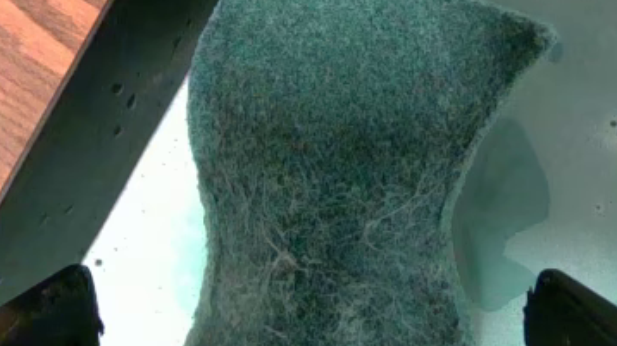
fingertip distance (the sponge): 42 mm
